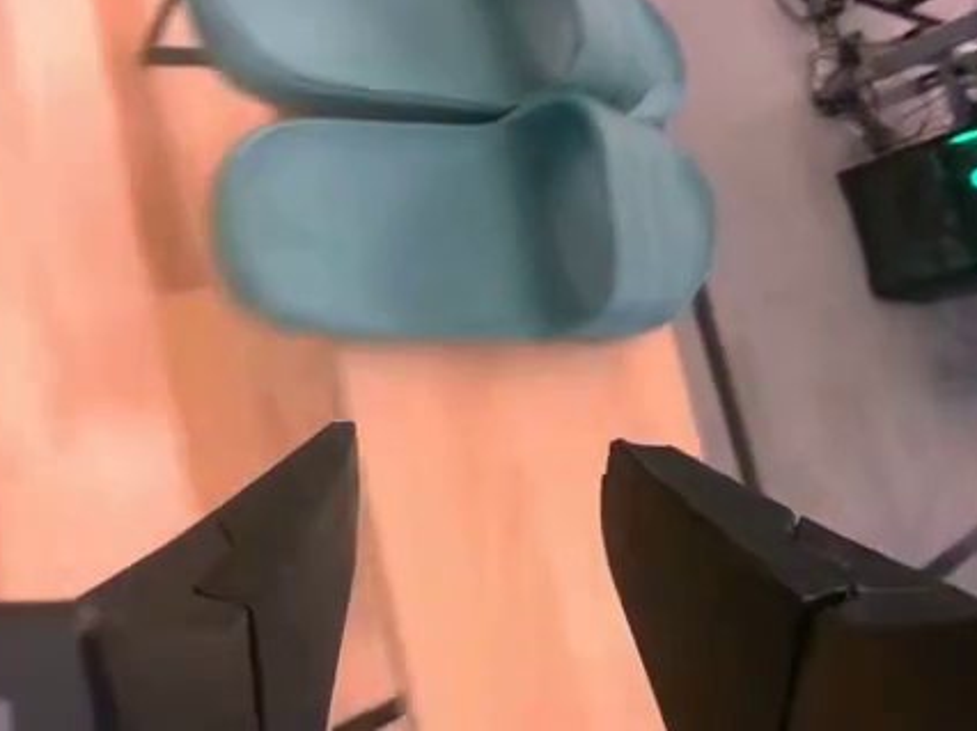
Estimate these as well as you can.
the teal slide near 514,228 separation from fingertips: 219 mm.
